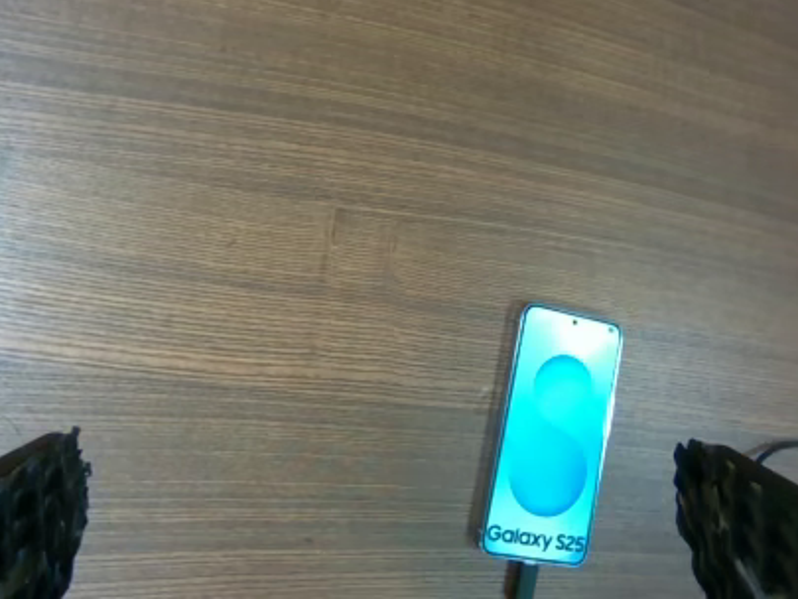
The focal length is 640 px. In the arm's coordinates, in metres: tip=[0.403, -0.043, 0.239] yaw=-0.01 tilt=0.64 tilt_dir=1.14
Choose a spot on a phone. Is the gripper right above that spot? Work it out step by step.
Phone: pixel (566, 353)
Where the gripper would land: (249, 362)
Offset right in the picture ≈ 0.188 m
Offset up in the picture ≈ 0.004 m
Picture right, in the arm's axes = (cos(yaw), sin(yaw)) = (cos(-0.01), sin(-0.01)) = (1.000, -0.010)
Picture up, in the arm's axes = (-sin(yaw), cos(yaw)) = (0.010, 1.000)
Move = offset right × picture right + offset up × picture up = 0.188 × (1.000, -0.010) + 0.004 × (0.010, 1.000) = (0.188, 0.002) m
Target = tip + move = (0.403, -0.043) + (0.188, 0.002) = (0.591, -0.041) m
Length of the move = √(0.188² + 0.002²) = 0.188 m
Lined up (within 0.02 m)? 0.188 ≥ 0.02, so no
